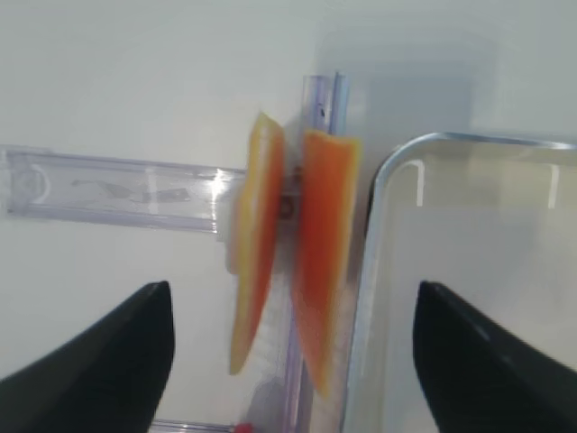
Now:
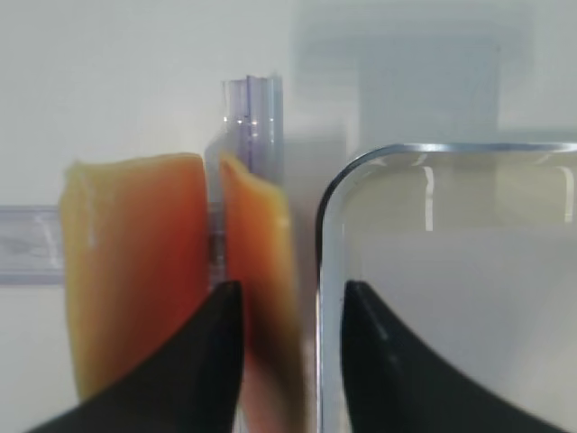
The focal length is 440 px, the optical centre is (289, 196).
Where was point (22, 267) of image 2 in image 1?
[120, 209]
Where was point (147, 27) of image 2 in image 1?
[251, 27]
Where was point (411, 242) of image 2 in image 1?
[438, 216]
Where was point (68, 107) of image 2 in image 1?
[178, 83]
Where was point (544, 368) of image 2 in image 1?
[532, 326]
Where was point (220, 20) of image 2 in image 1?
[309, 27]
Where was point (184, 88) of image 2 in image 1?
[274, 77]
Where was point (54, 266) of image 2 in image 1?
[149, 210]
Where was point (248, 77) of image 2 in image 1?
[325, 73]
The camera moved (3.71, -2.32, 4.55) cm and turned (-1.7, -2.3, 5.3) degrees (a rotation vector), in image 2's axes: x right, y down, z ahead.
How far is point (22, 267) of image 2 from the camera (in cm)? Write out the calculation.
Same point in image 1: (120, 209)
Lens distortion: small
Without the rotation = (120, 209) rotated by (1.7, 2.3, -5.3) degrees = (141, 210)
Disparity in x = 141 − 22 = 119 px
Pixels from centre = 141 − 289 = -148 px
Depth = (focal length × move right − pixels from centre × move ahead) ÷ disparity = (440 × 3.71 − (-148) × 4.55) ÷ 119 = (1632.4 − (-673.4)) ÷ 119 = 2305.8 ÷ 119 = 19.4 cm
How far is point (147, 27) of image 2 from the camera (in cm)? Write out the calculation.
Same point in image 1: (251, 27)
Lens distortion: small
Without the rotation = (251, 27) rotated by (1.7, 2.3, -5.3) degrees = (252, 16)
Disparity in x = 252 − 147 = 105 px
Pixels from centre = 252 − 289 = -37 px
Depth = (focal length × move right − pixels from centre × move ahead) ÷ disparity = (440 × 3.71 − (-37) × 4.55) ÷ 105 = (1632.4 − (-168.35)) ÷ 105 = 1800.75 ÷ 105 = 17.1 cm
